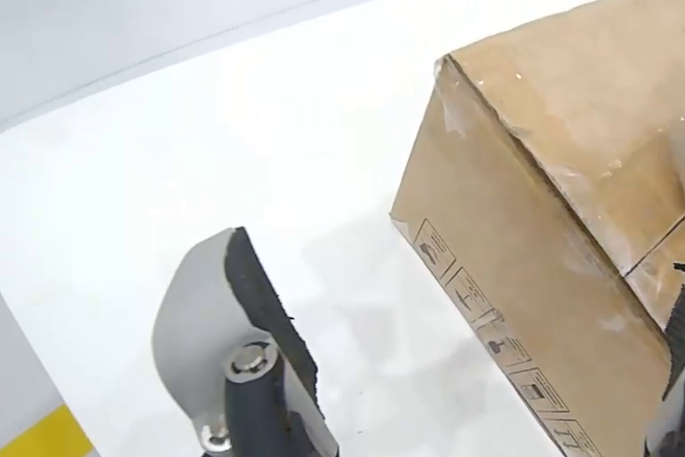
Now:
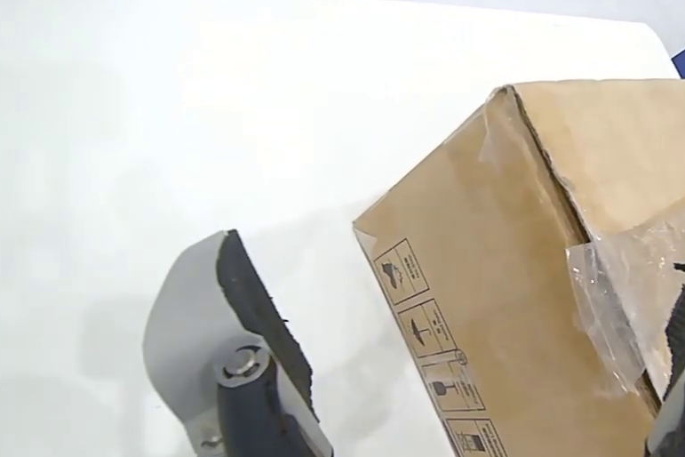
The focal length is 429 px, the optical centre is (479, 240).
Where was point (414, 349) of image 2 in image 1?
[466, 316]
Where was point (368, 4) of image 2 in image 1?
[365, 7]
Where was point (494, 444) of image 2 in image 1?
[549, 390]
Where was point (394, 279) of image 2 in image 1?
[431, 256]
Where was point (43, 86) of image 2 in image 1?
[119, 168]
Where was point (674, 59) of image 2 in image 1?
out of view
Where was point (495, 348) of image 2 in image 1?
[518, 300]
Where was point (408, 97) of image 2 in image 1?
[420, 82]
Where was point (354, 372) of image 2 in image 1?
[415, 343]
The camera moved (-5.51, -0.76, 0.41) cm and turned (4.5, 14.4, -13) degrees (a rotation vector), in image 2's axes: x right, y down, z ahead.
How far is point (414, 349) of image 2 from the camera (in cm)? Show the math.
Match in image 1: (466, 316)
Lens distortion: small
With the camera's turn undone = (466, 316) rotated by (-4.5, -14.4, 13) degrees = (332, 338)
Disparity in x = 332 - 414 = -82 px
Pixels from centre = 332 - 479 = -147 px
Depth = (focal length · move right - pixels from centre · move ahead) / disparity = (429 · (-5.51) - (-147) · 0.41) / (-82) = (-2363.79 - (-60.27)) / (-82) = -2303.52 / (-82) = 28.1 cm
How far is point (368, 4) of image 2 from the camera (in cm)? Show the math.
Match in image 1: (365, 7)
Lens distortion: small
With the camera's turn undone = (365, 7) rotated by (-4.5, -14.4, 13) degrees = (305, -2)
Disparity in x = 305 - 368 = -63 px
Pixels from centre = 305 - 479 = -174 px
Depth = (focal length · move right - pixels from centre · move ahead) / disparity = (429 · (-5.51) - (-174) · 0.41) / (-63) = (-2363.79 - (-71.34)) / (-63) = -2292.45 / (-63) = 36.4 cm
